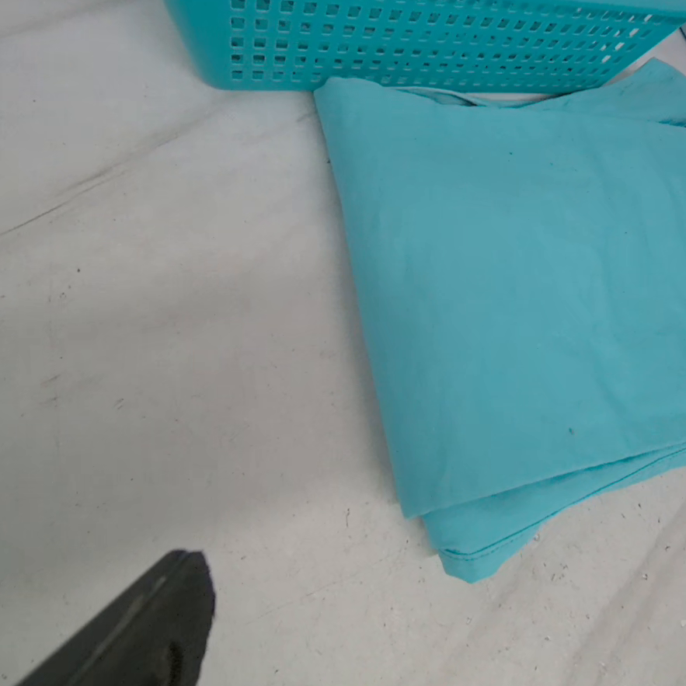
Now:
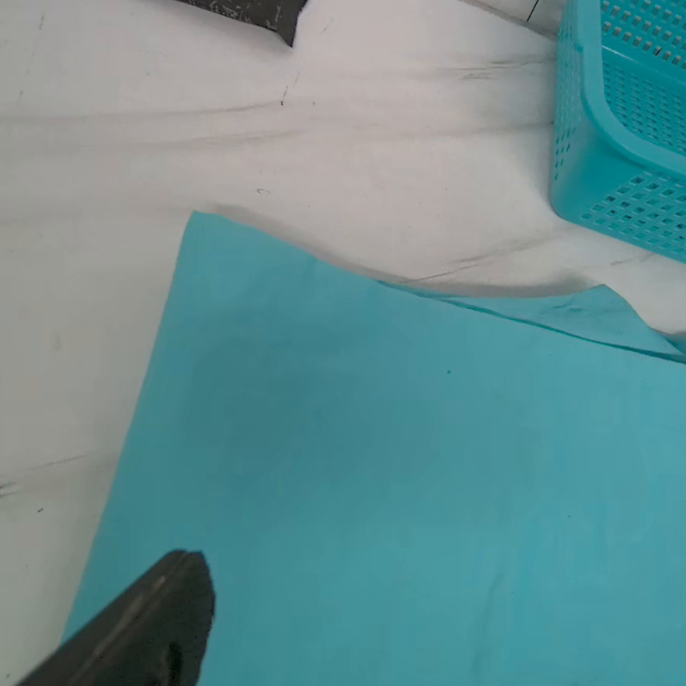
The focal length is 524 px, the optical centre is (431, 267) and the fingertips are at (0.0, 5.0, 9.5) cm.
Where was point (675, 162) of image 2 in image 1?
out of view
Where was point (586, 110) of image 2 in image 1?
out of view
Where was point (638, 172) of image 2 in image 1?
out of view
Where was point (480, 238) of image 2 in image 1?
[103, 147]
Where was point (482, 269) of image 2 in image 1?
[111, 184]
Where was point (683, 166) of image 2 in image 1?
out of view
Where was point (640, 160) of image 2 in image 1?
out of view
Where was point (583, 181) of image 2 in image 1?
[198, 29]
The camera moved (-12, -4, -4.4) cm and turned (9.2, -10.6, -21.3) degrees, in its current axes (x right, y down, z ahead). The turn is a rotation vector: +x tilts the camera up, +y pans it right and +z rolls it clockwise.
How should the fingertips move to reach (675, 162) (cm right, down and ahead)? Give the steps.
Same point in image 1: out of view, so can't triangulate
Estimated depth ≈ 26.7 cm
Right of the camera ≈ 12.4 cm
Down from the camera ≈ -5.0 cm
Offset = (right, down, depth) - fingertips = (12.4, -5.0, 26.7) - (0.0, 5.0, 9.5) = (12.4, -10.0, 17.2) cm
Between the fingers? no
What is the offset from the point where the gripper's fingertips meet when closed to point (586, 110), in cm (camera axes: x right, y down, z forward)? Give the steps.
Same point in image 1: out of view, so can't triangulate
Estimated depth ≈ 26.3 cm
Right of the camera ≈ 7.7 cm
Down from the camera ≈ -7.4 cm
Offset = (right, down, depth) - fingertips = (7.7, -7.4, 26.3) - (0.0, 5.0, 9.5) = (7.7, -12.4, 16.8) cm
Between the fingers? no
